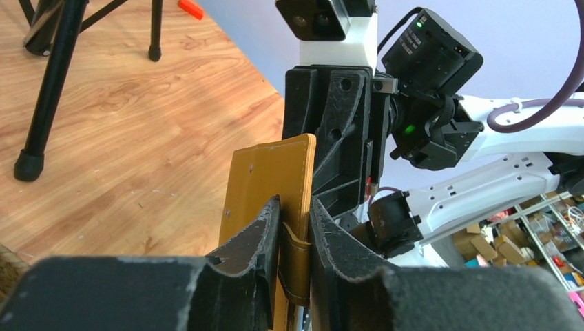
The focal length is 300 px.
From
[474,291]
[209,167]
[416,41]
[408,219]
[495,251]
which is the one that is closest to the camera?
[474,291]

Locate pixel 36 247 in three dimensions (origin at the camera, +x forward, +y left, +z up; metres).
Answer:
(0.239, 0.213, -0.065)

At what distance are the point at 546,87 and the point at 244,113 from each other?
23.98 inches

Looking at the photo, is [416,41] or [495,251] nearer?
[416,41]

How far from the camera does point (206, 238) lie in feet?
1.17

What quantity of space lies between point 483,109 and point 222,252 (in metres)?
0.34

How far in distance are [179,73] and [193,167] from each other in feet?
0.62

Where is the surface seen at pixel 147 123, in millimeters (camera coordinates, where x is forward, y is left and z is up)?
(390, 198, 60)

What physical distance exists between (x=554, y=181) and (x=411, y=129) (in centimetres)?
25.6

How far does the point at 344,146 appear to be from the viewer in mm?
207

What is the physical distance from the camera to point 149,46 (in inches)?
17.42

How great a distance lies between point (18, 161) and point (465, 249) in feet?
15.01

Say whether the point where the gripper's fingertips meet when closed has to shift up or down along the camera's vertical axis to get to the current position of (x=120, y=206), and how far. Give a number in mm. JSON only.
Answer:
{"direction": "down", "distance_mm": 22}

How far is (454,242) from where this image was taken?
4.03 metres

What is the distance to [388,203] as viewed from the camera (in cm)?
48.5

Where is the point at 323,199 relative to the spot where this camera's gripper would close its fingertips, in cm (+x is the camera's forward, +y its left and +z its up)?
(5.9, -1.9, -0.4)

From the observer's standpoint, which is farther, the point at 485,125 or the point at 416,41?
the point at 485,125

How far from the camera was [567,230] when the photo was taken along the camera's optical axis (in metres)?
3.78

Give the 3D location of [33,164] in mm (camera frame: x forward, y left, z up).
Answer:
(251, 225, 3)

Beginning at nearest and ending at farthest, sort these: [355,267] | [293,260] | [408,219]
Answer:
[355,267], [293,260], [408,219]

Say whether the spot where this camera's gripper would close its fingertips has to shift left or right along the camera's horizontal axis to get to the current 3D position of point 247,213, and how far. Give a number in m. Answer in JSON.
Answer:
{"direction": "left", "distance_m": 0.025}

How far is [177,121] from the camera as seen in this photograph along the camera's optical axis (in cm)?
43.0

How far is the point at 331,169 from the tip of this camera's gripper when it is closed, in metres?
0.06

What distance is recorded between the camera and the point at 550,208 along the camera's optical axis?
409.2 centimetres

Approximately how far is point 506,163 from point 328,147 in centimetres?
36.9

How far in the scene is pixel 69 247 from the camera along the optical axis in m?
0.26
